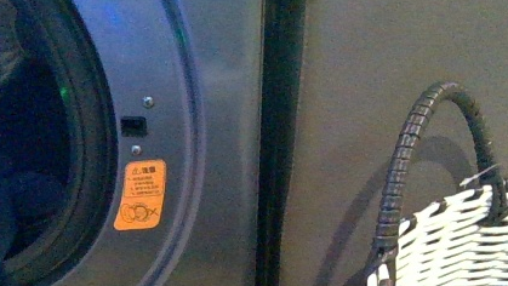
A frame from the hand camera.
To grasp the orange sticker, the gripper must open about 3.2 cm.
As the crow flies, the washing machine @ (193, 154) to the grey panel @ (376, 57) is 14.0 cm.
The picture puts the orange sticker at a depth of 37.2 cm.
